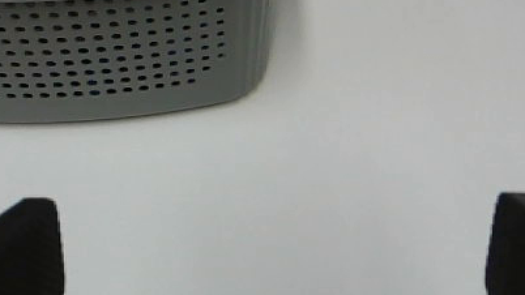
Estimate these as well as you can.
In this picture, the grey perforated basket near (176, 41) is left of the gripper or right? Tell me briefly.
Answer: Left, as far as I can tell.
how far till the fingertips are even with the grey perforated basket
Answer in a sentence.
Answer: The grey perforated basket is 270 millimetres ahead.
